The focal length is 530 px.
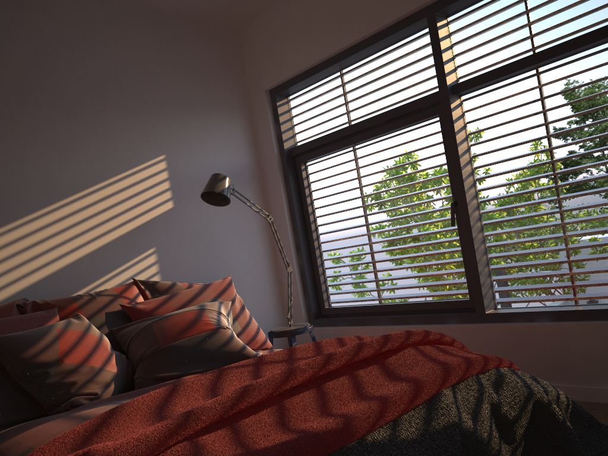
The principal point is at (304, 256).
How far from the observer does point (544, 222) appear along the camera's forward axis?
9.71 ft

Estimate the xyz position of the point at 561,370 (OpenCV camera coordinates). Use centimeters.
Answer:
(139, 61, 282)

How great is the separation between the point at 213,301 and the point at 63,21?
6.67 feet

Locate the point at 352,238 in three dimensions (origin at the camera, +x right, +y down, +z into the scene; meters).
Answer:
(0.37, -0.14, 3.97)

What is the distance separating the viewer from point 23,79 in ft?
10.3

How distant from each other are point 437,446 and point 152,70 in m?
3.22

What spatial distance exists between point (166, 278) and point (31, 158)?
1.12 meters

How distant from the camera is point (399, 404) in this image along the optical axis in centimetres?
169

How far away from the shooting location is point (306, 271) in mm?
4217

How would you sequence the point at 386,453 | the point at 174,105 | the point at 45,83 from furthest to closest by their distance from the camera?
the point at 174,105 > the point at 45,83 > the point at 386,453

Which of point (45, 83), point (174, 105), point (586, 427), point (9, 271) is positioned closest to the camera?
point (586, 427)

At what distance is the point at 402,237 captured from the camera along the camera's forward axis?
144 inches

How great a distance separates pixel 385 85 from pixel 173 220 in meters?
1.74

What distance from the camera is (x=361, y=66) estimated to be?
12.2 feet

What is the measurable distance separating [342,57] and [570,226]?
6.17ft

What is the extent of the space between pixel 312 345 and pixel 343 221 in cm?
191

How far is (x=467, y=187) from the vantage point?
3168 mm

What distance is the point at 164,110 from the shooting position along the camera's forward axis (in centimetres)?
377

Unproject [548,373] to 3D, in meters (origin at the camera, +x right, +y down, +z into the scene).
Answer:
(1.34, 0.64, 2.88)

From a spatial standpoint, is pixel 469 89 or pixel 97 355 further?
pixel 469 89

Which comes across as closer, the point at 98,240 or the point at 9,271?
the point at 9,271

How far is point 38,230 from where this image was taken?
3.10 meters

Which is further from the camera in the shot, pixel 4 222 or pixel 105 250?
pixel 105 250
